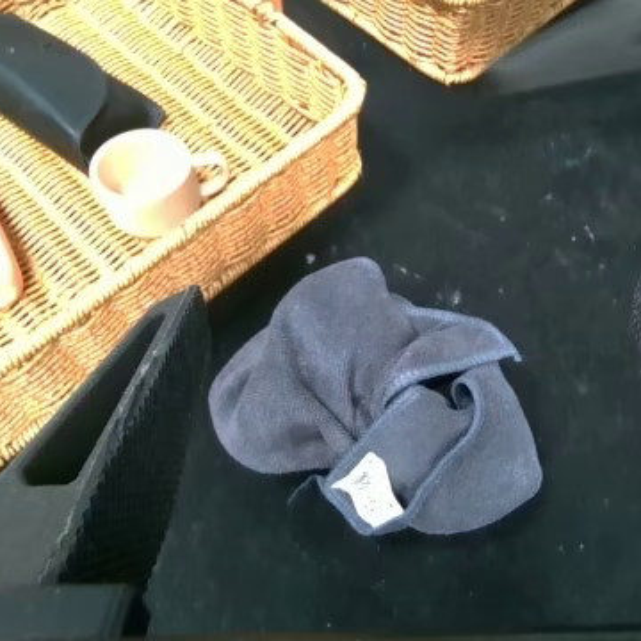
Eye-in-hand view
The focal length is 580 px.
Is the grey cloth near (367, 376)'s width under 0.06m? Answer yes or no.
No.

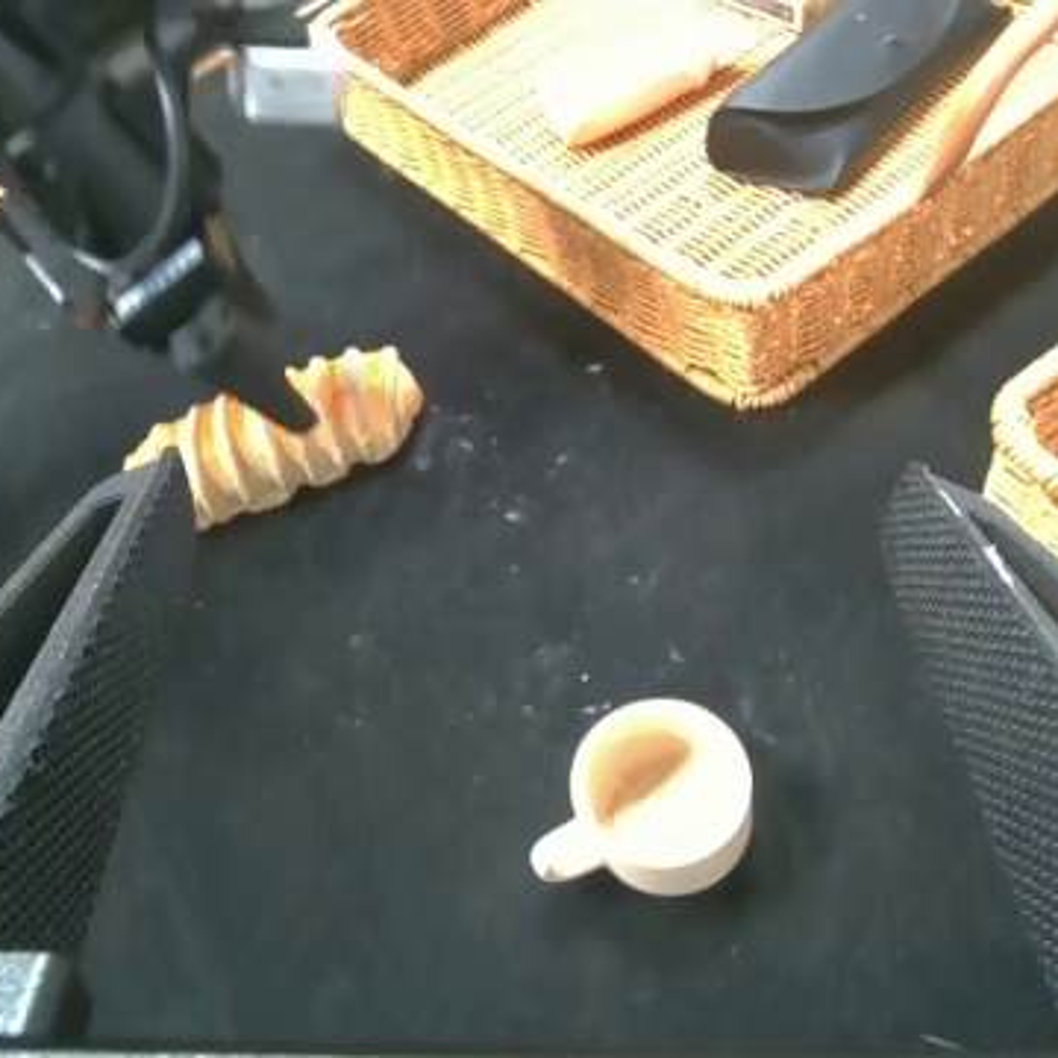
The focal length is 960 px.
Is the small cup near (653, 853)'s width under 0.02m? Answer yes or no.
No.

